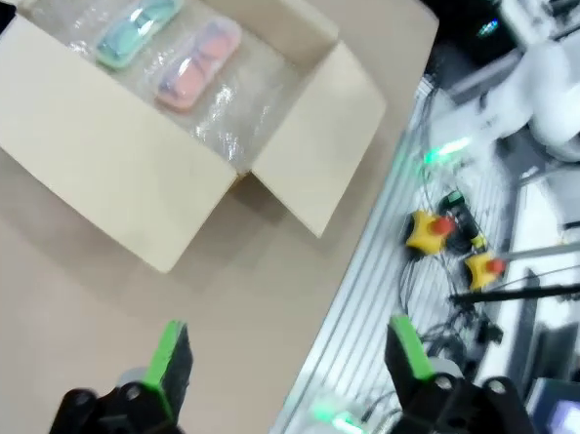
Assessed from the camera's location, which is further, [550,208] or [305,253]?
[550,208]

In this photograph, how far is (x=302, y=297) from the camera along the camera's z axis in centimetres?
47.8

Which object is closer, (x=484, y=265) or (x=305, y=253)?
(x=305, y=253)

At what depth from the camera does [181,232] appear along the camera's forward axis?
34.4cm

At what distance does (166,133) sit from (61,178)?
4.68 inches

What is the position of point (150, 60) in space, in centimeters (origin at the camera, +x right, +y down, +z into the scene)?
(-19.0, -21.7, 43.1)

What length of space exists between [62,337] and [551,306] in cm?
139.0

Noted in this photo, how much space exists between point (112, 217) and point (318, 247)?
28.7 cm

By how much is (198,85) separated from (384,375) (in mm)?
655

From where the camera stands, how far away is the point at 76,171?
30.7cm

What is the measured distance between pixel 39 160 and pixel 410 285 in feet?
2.422

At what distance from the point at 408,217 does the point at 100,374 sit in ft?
2.293

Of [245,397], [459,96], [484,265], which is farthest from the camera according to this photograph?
[459,96]

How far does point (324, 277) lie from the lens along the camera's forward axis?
50.0 cm

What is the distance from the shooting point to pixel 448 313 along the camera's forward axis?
0.816 meters

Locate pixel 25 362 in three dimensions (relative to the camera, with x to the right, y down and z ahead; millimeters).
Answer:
(-304, 165, 301)

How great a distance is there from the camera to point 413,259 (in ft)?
2.481

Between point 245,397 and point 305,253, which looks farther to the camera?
point 305,253

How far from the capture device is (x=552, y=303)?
100.8 cm

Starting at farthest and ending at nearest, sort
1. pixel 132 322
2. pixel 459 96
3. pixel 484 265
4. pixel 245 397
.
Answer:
1. pixel 459 96
2. pixel 484 265
3. pixel 245 397
4. pixel 132 322

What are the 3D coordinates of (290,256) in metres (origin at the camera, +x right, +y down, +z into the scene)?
(0.001, 0.053, 0.482)

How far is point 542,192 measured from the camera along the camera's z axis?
1101 millimetres

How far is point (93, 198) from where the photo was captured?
0.313 metres
